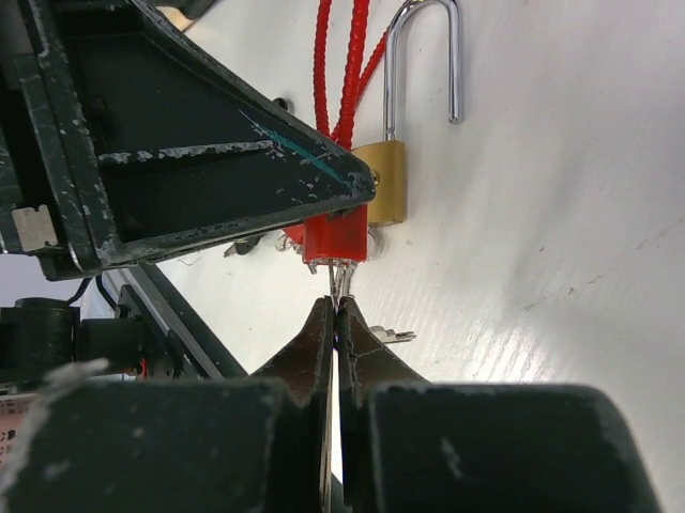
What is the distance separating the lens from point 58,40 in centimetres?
9.1

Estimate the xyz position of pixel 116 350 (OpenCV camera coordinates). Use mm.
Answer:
(-241, 99, 443)

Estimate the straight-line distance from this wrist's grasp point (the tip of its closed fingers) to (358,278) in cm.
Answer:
10.5

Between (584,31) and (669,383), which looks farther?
(584,31)

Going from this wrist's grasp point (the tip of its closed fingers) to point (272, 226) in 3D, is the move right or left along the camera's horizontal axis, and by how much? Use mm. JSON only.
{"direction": "left", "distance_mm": 18}

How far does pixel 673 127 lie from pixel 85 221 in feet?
0.616

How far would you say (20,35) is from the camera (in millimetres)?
97

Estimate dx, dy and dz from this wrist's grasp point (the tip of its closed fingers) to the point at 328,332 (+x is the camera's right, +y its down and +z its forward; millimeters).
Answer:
(-2, 2, -42)

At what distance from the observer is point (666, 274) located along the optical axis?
0.479 ft

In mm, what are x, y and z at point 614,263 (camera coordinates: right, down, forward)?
(104, 2, 158)

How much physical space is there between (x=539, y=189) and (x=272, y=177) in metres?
0.120

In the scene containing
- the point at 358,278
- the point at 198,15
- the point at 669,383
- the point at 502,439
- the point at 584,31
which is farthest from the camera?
the point at 198,15

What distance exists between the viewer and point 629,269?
154 millimetres

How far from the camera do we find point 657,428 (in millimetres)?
144

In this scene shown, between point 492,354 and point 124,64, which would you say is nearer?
point 124,64

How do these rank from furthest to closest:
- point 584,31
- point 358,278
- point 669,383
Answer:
point 358,278 > point 584,31 > point 669,383

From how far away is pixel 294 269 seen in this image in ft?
0.982

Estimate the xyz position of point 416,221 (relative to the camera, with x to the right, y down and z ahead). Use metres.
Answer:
(0.040, -0.019, 0.225)

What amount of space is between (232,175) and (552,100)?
0.142m

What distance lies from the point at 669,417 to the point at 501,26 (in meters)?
0.179

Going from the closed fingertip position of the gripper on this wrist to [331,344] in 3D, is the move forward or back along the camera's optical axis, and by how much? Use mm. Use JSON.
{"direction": "back", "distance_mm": 50}

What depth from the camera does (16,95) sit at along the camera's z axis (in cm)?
9.7

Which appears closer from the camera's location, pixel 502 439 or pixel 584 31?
pixel 502 439

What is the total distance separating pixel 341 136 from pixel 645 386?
0.140 metres

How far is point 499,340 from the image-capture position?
0.188 meters

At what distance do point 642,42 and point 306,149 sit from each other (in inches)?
5.37

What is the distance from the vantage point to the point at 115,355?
442 mm
